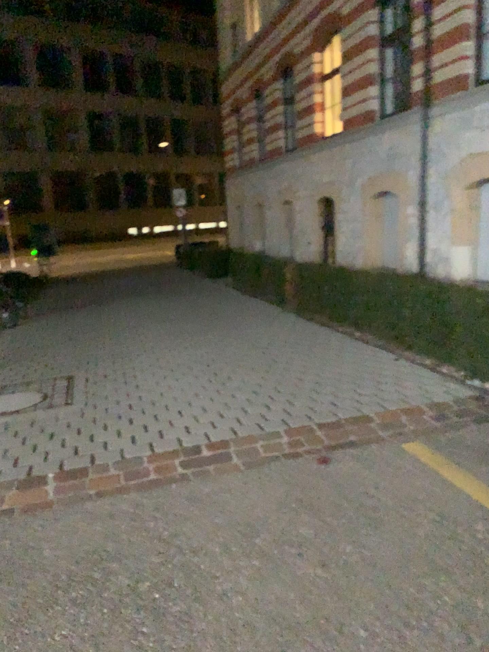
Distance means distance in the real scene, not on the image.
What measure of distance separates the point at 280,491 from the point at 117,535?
0.92 metres

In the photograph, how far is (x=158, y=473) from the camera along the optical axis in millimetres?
3383

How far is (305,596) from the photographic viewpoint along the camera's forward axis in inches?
85.9

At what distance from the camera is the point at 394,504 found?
9.21 feet

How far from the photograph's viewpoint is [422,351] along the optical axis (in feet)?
16.4

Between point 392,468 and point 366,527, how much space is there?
0.66 metres

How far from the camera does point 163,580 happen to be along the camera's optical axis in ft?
7.69

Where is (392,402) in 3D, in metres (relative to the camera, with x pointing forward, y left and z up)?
(4.16, -1.16, -0.65)

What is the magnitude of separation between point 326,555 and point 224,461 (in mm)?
1195

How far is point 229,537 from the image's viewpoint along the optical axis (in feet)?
8.61

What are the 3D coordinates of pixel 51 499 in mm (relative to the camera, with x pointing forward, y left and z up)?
(3166, 1144, -1072)

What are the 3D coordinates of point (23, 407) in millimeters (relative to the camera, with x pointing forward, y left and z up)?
(4727, 1957, -787)

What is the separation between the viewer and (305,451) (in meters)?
3.54

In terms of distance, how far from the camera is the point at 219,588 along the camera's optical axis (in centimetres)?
226

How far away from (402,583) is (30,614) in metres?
1.55

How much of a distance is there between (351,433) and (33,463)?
7.24 ft

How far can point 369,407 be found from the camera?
13.5 ft
